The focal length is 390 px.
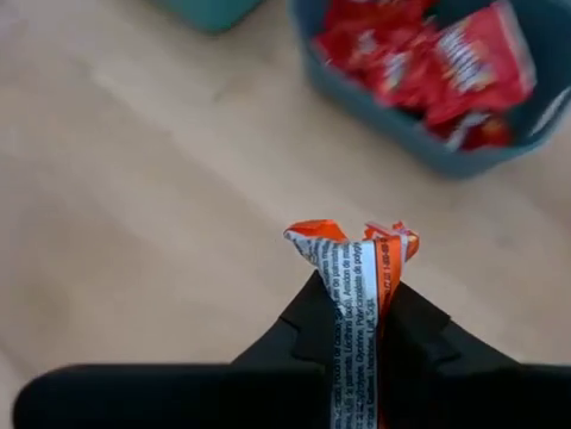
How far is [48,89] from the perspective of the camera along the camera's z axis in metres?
0.346

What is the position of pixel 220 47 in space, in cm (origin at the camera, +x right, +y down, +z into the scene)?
(-5.8, -15.2, 35.5)

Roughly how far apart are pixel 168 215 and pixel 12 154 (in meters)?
0.140

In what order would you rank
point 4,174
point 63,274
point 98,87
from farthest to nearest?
point 98,87 > point 4,174 > point 63,274

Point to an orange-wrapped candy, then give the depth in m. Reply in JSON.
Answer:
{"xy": [357, 280], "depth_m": 0.085}

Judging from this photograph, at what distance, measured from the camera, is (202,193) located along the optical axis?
312 mm

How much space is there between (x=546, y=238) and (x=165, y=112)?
331mm

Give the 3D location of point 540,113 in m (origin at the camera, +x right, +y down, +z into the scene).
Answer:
(0.191, -0.075, 0.272)

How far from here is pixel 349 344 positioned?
81 millimetres

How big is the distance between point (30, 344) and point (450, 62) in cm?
37.0

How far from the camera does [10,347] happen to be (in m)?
0.281

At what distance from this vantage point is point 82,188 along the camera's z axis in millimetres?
316

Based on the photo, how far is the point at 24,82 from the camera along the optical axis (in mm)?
348

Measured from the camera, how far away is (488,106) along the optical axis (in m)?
0.271

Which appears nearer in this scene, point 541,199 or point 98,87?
point 541,199

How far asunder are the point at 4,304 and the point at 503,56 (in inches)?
15.93

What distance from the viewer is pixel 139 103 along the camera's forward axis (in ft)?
1.113

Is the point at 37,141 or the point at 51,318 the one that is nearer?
the point at 51,318
